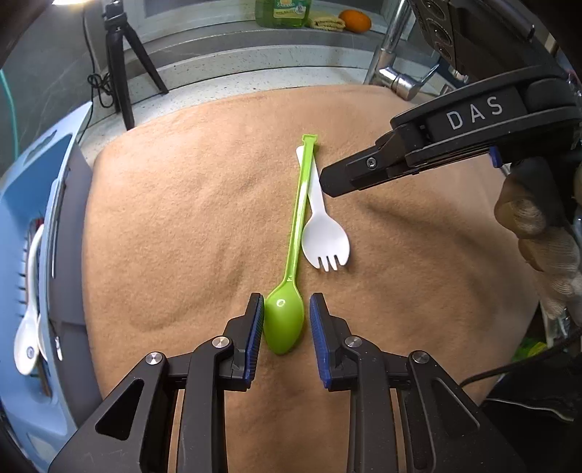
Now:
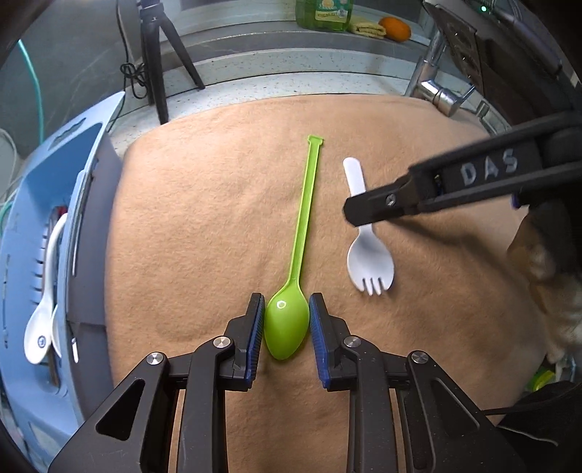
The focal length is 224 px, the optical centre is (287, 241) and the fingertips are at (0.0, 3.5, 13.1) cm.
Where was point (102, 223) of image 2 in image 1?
[77, 228]
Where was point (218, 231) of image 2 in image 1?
[180, 224]
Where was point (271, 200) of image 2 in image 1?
[228, 191]
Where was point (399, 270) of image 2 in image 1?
[355, 246]
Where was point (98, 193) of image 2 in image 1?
[71, 201]
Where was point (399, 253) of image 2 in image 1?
[355, 230]
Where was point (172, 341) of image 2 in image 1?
[146, 331]
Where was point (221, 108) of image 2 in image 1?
[182, 110]
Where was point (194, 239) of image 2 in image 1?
[159, 234]
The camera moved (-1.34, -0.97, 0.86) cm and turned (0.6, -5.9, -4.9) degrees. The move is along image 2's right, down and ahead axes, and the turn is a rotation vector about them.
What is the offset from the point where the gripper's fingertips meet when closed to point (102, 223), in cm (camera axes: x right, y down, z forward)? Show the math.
Match in image 1: (77, 228)
Lens distortion: too large to triangulate
Estimated depth ~ 13.7 cm
Right of the camera ~ -15.1 cm
Down from the camera ~ -1.5 cm
Offset = (right, down, depth) - fingertips = (-15.1, -1.5, 13.7) - (0.0, 3.5, 13.1) = (-15.1, -5.0, 0.6) cm
Would closing now pinch that exact spot? no
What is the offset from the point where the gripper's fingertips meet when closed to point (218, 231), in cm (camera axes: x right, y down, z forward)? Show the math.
Match in image 1: (180, 224)
Lens distortion: too large to triangulate
Estimated depth ~ 14.6 cm
Right of the camera = (x - centre x) * depth / focal length = (218 - 287) * 14.6 / 224 = -4.5 cm
Down from the camera = (y - centre y) * depth / focal length = (231 - 241) * 14.6 / 224 = -0.7 cm
Offset = (right, down, depth) - fingertips = (-4.5, -0.7, 14.6) - (0.0, 3.5, 13.1) = (-4.5, -4.2, 1.5) cm
Would closing now pinch that exact spot? no
